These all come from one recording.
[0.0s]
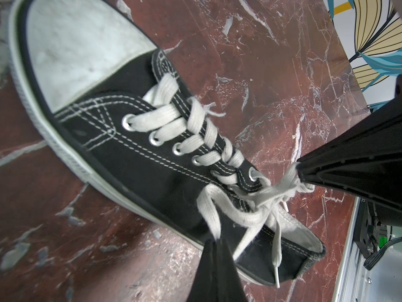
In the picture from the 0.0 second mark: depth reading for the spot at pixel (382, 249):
27.5 cm
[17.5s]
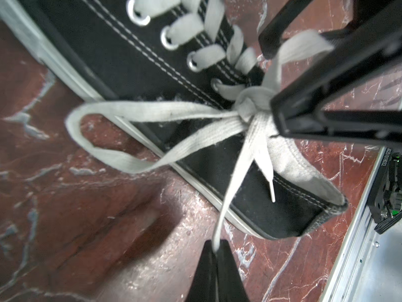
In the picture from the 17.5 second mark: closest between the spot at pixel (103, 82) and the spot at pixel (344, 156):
the spot at pixel (103, 82)
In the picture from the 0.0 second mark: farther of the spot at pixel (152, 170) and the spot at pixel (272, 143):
the spot at pixel (272, 143)
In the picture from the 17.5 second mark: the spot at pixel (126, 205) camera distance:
10.7 cm
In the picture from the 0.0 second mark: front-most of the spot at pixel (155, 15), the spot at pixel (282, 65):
the spot at pixel (155, 15)
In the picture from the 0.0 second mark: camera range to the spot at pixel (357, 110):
38.4 cm
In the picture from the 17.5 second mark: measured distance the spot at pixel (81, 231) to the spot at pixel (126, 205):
2.4 cm
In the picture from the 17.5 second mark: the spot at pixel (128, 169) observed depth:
10.0 cm
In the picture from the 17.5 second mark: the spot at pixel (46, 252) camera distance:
9.2 cm
